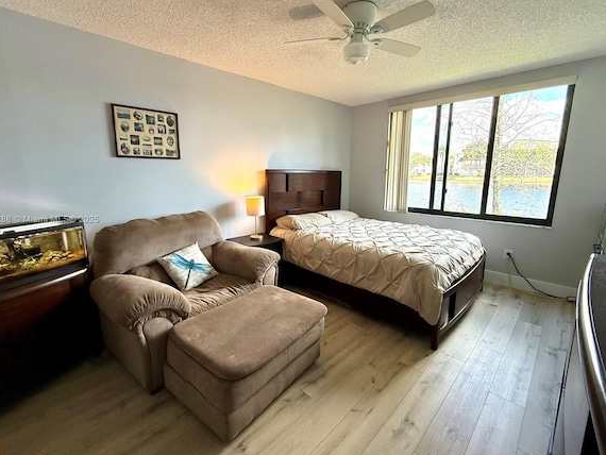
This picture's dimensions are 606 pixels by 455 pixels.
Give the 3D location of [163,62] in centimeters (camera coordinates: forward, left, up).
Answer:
(241, 126, 149)

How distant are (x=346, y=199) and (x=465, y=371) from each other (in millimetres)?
3172

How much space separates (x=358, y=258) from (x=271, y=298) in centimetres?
95

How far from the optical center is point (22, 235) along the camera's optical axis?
1617mm

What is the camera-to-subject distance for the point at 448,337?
91.5 inches

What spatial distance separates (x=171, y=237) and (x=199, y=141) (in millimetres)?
1060

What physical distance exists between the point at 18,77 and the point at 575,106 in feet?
15.4

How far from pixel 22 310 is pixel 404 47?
293cm

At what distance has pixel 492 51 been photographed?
239cm

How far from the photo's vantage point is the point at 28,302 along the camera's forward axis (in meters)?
1.59

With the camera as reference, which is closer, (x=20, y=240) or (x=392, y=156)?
(x=20, y=240)

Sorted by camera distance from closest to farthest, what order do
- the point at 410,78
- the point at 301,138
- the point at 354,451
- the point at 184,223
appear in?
the point at 354,451, the point at 184,223, the point at 410,78, the point at 301,138

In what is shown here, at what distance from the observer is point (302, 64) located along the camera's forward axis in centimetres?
265

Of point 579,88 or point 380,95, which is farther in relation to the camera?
point 380,95

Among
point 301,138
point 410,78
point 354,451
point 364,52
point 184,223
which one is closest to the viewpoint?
point 354,451

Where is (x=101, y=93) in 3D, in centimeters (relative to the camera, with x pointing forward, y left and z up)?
(214, 160, 107)

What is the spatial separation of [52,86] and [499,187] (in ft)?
14.4

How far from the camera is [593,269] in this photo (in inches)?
37.3

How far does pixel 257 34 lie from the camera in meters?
2.07

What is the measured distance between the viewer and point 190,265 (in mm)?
2248

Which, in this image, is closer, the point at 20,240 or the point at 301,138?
the point at 20,240

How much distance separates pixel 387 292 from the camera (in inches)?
92.3

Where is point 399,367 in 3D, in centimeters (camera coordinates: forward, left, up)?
(198, -69, -99)
